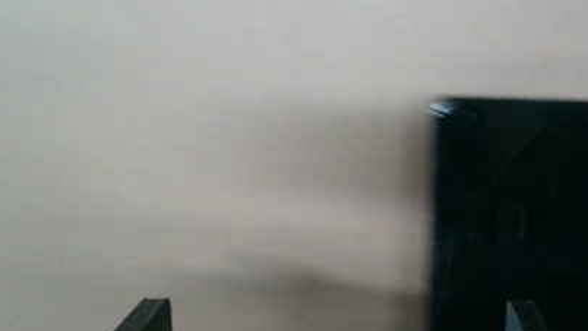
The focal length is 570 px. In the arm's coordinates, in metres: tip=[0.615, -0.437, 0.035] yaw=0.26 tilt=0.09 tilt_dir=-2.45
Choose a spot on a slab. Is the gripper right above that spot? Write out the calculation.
Slab: pixel (536, 254)
Going straight down, the gripper lands at: (356, 258)
Offset right in the image ≈ 0.059 m
Offset up in the image ≈ 0.012 m
Image right, in the arm's axes = (cos(yaw), sin(yaw)) = (cos(0.26), sin(0.26)) = (0.966, 0.257)
Image up, in the arm's axes = (-sin(yaw), cos(yaw)) = (-0.257, 0.966)
Move = offset right × image right + offset up × image up = 0.059 × (0.966, 0.257) + 0.012 × (-0.257, 0.966) = (0.054, 0.027) m
New position = tip + move = (0.615, -0.437) + (0.054, 0.027) = (0.669, -0.410) m
Distance to move = √(0.054² + 0.027²) = 0.060 m
Lined up (within 0.02 m)? 0.060 ≥ 0.02, so no
